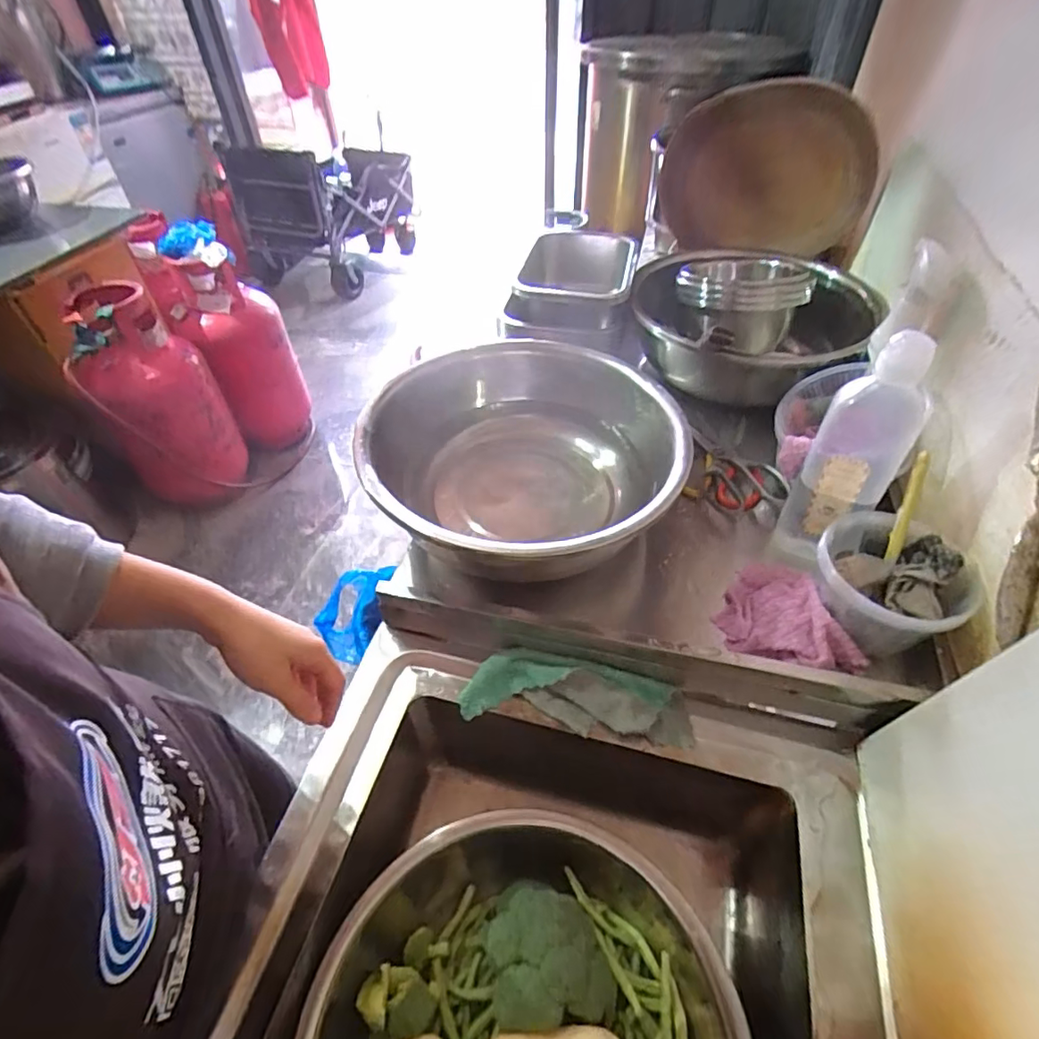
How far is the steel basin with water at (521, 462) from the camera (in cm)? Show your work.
Endpoints: (353, 458), (694, 458)
Actual size: about 43.4 cm
Size in the image = 694 - 353 = 341 px
Focal length: about 560 px
Depth = focal length * actual size / size in the image = 560 * 43.4 / 341 = 71.3 cm
